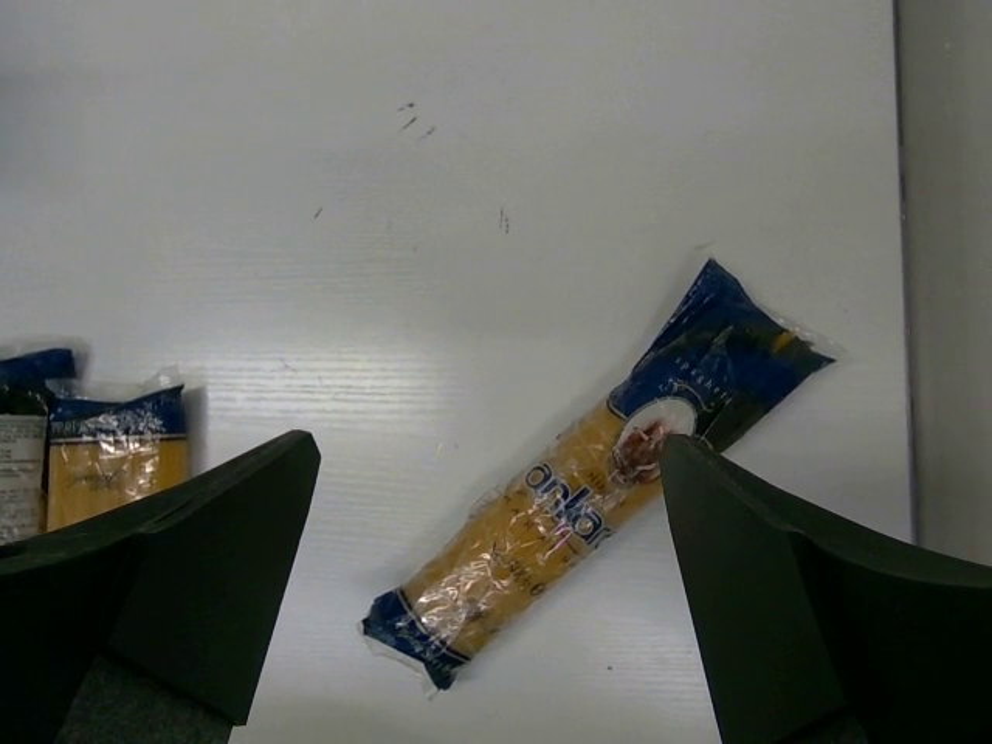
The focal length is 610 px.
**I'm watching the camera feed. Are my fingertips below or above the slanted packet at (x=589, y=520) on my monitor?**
above

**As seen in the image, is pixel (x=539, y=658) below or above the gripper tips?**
below

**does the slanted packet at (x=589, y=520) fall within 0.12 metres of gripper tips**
no

